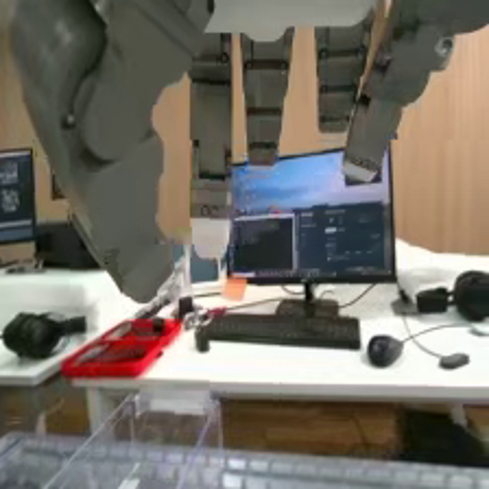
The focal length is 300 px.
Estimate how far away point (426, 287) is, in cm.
94.4
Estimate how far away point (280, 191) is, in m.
1.006
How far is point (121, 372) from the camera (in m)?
0.676
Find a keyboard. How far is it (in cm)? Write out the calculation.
Pixel: (343, 332)
Edges: (197, 333), (358, 330)
Size in pixels = √((358 − 197)² + (333 − 330)²) = 161 px
Real size ≈ 42.2 cm
Distance = focal length × real size ÷ size in pixels = 300 × 42.2 ÷ 161 = 78.6 cm
